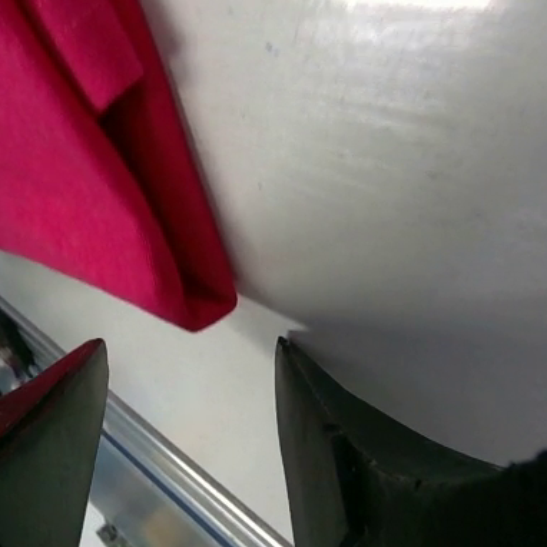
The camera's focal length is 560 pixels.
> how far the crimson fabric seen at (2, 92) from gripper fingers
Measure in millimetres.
81 millimetres.
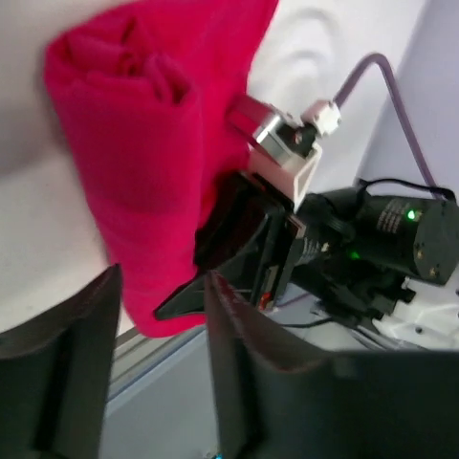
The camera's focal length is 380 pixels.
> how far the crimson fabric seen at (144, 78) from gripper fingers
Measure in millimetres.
78 millimetres.
